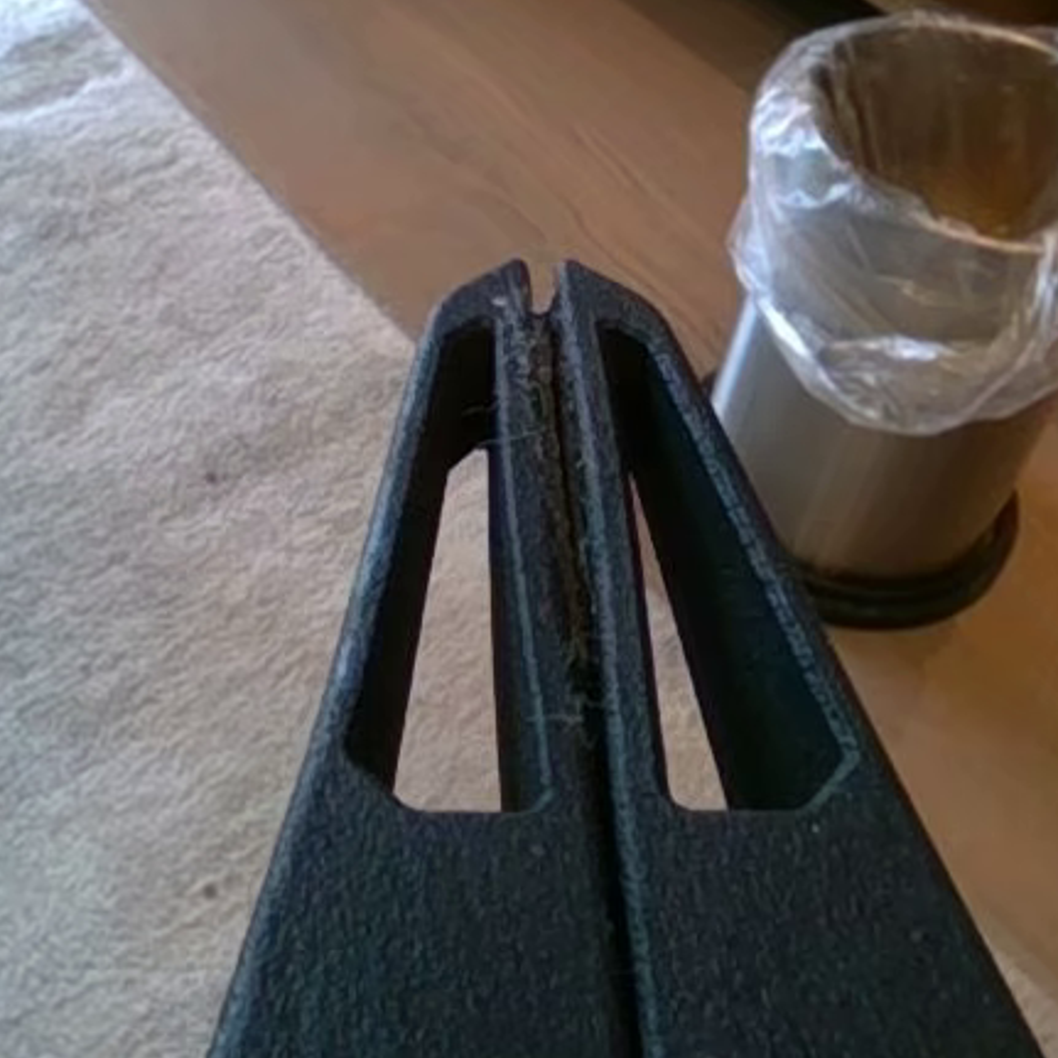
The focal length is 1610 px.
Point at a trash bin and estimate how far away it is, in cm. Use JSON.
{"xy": [865, 389], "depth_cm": 81.4}
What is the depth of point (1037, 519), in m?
1.075
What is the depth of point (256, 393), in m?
1.108
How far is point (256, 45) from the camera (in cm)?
139.1
